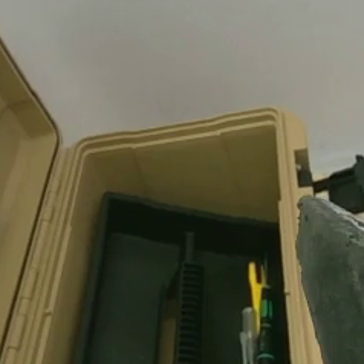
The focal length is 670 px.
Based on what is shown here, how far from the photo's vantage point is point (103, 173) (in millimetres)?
725

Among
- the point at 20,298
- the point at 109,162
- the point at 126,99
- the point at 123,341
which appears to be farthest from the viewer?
the point at 126,99

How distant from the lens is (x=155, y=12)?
2.371 ft

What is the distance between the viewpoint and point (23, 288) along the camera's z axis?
0.567 m

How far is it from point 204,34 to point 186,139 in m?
0.134

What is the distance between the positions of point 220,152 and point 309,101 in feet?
0.558

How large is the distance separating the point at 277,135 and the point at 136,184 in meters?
0.171

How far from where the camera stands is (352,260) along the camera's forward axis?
0.120m

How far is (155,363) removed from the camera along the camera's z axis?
63.6cm

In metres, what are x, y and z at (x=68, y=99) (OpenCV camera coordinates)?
(-0.143, -0.102, 0.812)

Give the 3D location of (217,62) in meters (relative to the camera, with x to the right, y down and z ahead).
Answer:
(0.040, -0.139, 0.770)

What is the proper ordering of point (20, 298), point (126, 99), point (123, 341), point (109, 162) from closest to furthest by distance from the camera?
point (20, 298)
point (123, 341)
point (109, 162)
point (126, 99)

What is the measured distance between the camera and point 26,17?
0.726 meters

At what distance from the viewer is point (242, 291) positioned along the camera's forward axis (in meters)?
0.713

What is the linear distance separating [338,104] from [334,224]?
0.709 m

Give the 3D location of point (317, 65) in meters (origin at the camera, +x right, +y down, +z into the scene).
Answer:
(0.152, -0.135, 0.773)

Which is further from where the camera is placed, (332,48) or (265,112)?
(332,48)

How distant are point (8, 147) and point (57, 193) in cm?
6.7

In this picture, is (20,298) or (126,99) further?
(126,99)

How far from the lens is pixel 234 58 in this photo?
0.768m

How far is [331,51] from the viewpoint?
2.490ft

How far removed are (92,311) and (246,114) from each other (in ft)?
0.808
